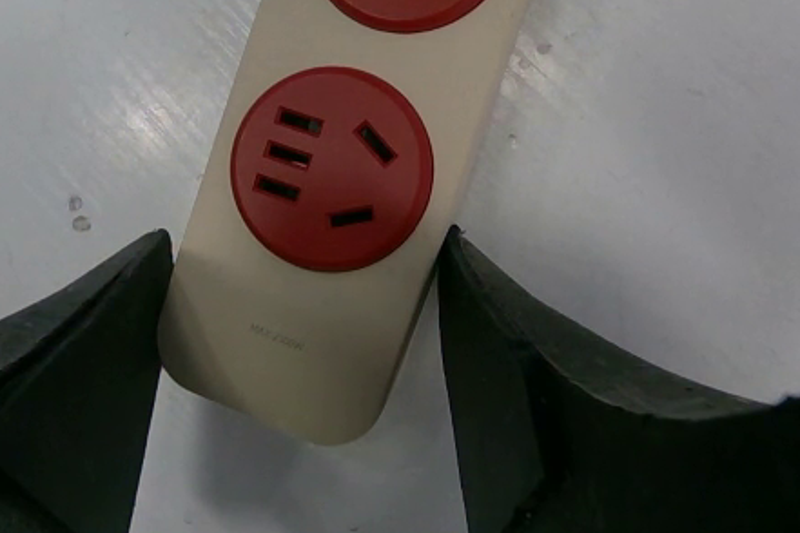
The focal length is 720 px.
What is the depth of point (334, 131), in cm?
12.5
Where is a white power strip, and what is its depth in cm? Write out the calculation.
Location: (296, 345)
Endpoints: (259, 19), (494, 97)
Size in pixels = √((494 - 259)² + (97 - 19)²) = 248 px
True size ≈ 4.5 cm
Distance from the camera = focal length × true size / size in pixels = 720 × 4.5 / 248 = 13.1 cm
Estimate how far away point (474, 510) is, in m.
0.107
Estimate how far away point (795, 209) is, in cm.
13.7
